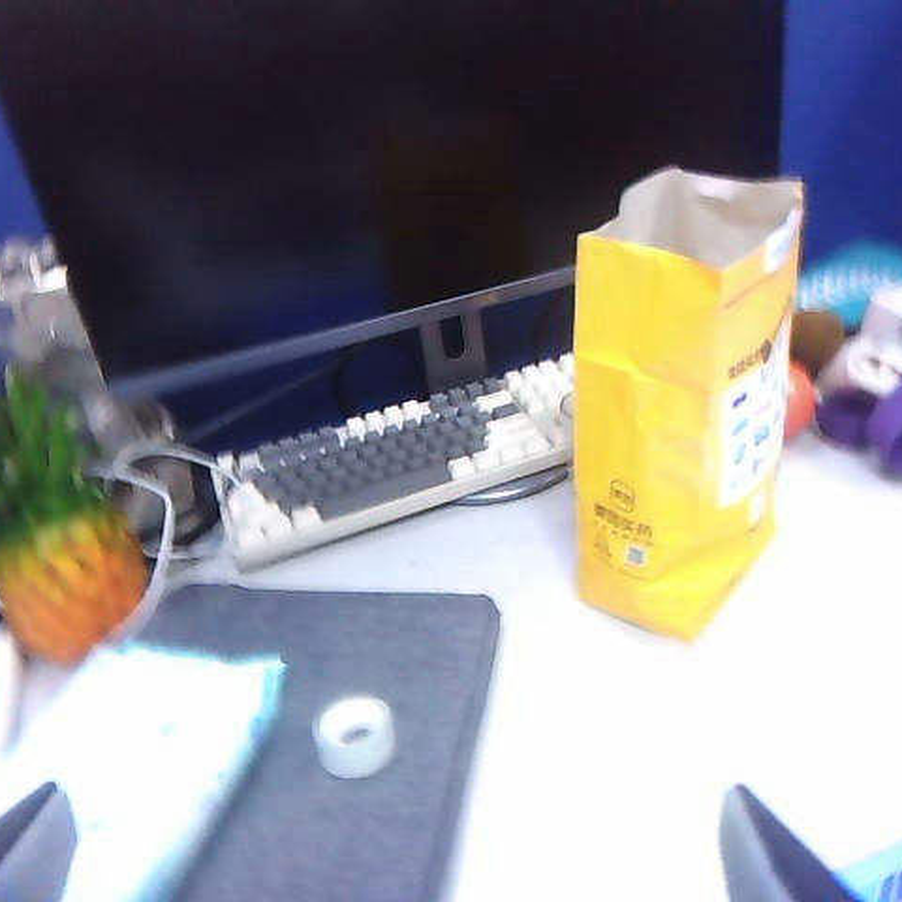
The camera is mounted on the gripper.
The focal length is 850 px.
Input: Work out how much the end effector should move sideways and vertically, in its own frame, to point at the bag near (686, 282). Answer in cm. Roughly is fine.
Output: 12 to the right and 6 down
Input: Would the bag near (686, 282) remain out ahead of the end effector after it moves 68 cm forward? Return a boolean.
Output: False
